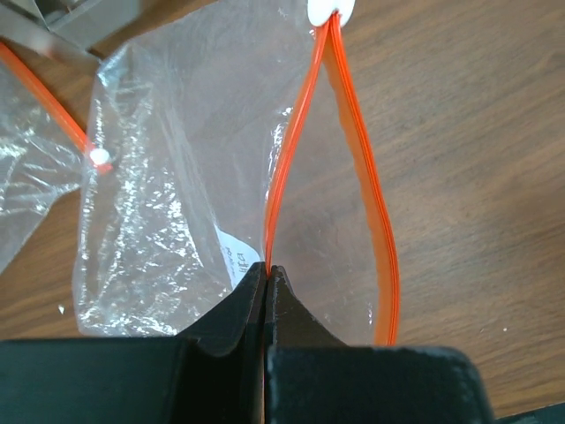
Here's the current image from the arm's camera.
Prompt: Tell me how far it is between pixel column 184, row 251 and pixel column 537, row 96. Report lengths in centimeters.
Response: 30.5 centimeters or so.

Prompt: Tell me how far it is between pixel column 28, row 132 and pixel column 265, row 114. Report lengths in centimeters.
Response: 20.8 centimeters or so.

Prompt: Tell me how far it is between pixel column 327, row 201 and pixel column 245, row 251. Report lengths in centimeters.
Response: 8.2 centimeters or so.

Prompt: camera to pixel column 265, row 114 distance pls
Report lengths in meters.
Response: Roughly 0.284 meters from the viewpoint.

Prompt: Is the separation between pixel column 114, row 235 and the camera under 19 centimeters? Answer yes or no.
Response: no

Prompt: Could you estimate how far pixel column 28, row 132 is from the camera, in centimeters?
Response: Its depth is about 29.7 centimeters.

